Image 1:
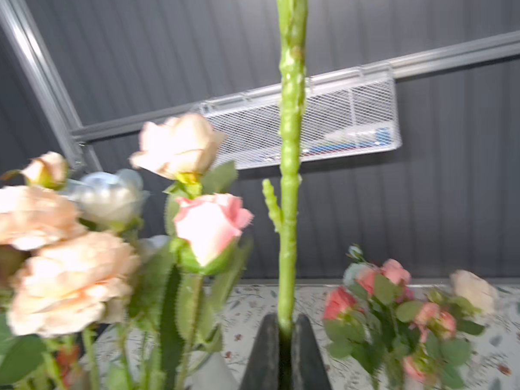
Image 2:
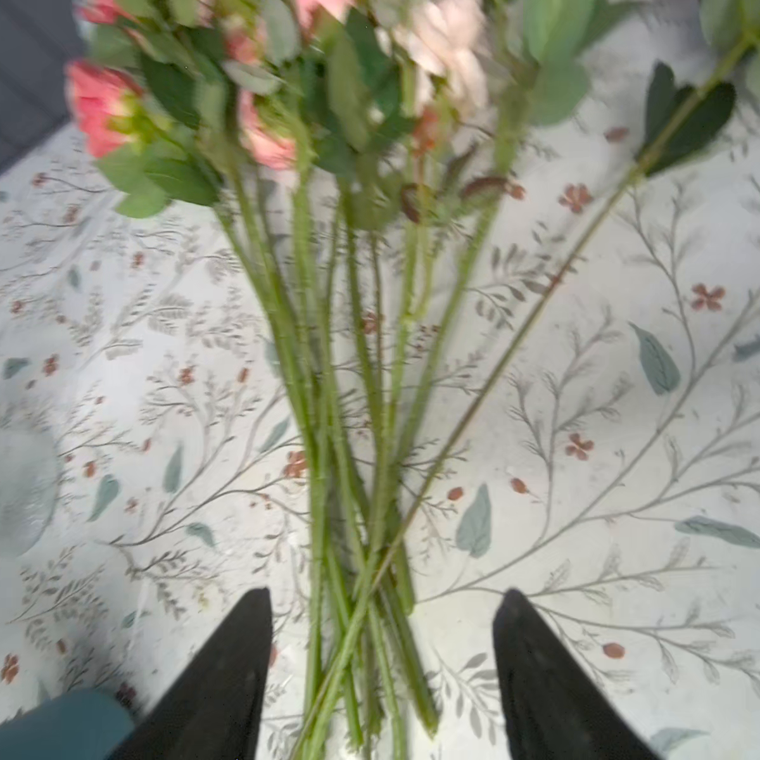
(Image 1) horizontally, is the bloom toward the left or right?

Left.

